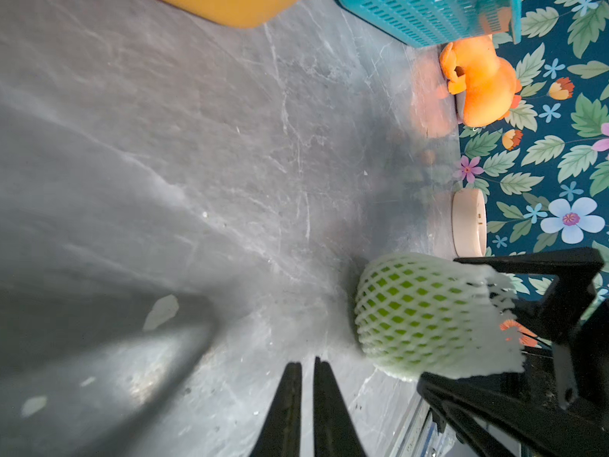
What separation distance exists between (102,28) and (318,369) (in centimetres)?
12.7

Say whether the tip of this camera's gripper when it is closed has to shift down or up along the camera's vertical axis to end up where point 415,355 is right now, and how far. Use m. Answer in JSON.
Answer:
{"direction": "down", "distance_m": 0.024}

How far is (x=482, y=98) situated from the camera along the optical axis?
0.49 meters

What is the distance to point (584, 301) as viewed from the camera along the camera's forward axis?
0.513ft

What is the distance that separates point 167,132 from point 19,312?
2.62 inches

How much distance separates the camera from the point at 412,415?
10.70 inches

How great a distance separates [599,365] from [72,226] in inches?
9.68

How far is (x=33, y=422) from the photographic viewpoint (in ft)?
0.23

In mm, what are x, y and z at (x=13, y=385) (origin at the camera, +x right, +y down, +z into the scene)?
(-75, 38, 67)

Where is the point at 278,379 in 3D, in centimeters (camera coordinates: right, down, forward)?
(-1.4, 7.4, 13.4)

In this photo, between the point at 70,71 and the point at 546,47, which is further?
the point at 546,47

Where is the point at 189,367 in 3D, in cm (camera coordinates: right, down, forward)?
(-4.5, 5.1, 10.1)

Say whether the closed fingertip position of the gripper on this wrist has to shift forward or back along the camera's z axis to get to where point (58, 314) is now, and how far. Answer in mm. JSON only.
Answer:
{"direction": "back", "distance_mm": 20}

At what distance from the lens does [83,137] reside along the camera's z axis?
0.265 feet

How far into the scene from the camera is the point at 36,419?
2.76 inches

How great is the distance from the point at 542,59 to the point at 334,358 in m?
0.68

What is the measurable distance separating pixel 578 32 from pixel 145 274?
0.76 meters

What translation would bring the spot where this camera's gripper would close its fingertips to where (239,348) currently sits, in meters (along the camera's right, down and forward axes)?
(-0.032, 0.000, 0.023)

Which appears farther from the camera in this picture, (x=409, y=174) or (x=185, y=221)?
(x=409, y=174)

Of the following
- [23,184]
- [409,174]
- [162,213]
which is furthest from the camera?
[409,174]

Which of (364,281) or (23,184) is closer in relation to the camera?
(23,184)

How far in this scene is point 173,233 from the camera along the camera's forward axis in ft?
0.33

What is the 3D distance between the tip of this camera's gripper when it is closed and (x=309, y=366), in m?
0.06

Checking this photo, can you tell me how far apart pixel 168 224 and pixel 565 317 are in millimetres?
243

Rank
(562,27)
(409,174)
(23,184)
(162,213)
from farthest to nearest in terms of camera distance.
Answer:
(562,27)
(409,174)
(162,213)
(23,184)

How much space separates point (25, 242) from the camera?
71 millimetres

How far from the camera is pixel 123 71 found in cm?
8.9
